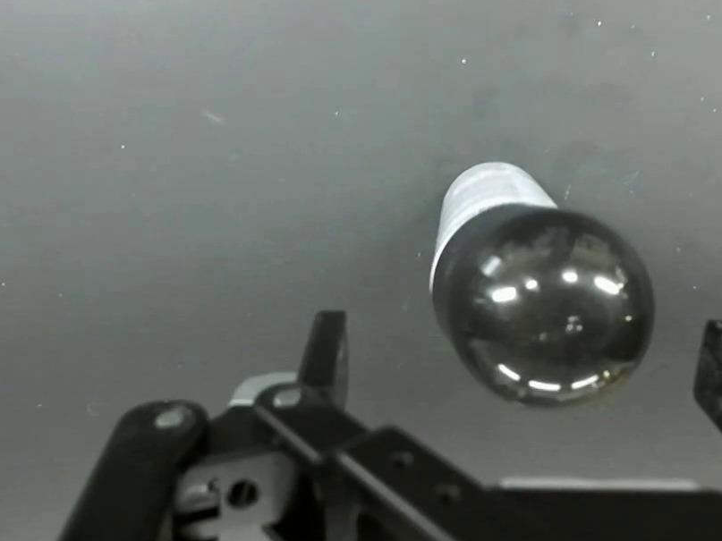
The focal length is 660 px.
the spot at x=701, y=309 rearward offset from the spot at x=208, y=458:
22.3 cm
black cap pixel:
x=547, y=307
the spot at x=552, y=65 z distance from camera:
31.2 cm
